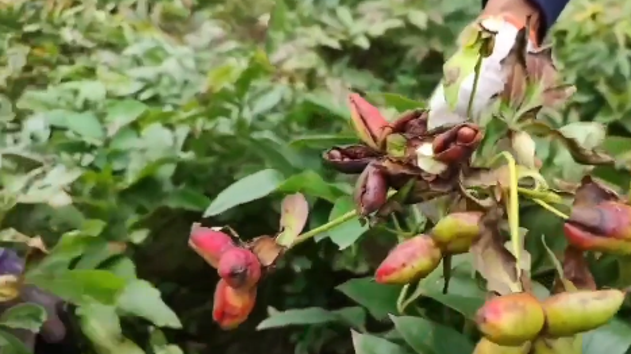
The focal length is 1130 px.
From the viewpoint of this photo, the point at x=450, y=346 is 72 cm away.
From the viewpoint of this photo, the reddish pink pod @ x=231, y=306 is 61 cm away.
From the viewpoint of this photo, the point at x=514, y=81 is 65 cm away.
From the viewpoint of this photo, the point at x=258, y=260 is 61 cm away.
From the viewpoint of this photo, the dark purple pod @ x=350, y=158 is 67 cm away.
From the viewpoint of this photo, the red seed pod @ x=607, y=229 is 57 cm away.
